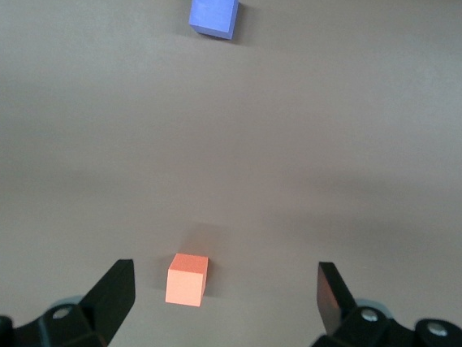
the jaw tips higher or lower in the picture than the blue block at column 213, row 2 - lower
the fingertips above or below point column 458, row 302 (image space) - above
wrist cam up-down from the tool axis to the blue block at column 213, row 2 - up: 9.5 inches
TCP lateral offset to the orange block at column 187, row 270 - left: 3.6 inches
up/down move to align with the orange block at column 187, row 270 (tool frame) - down: 7.1 inches
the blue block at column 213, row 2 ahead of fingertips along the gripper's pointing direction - 12.4 inches
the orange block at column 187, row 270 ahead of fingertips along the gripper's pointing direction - 13.8 inches
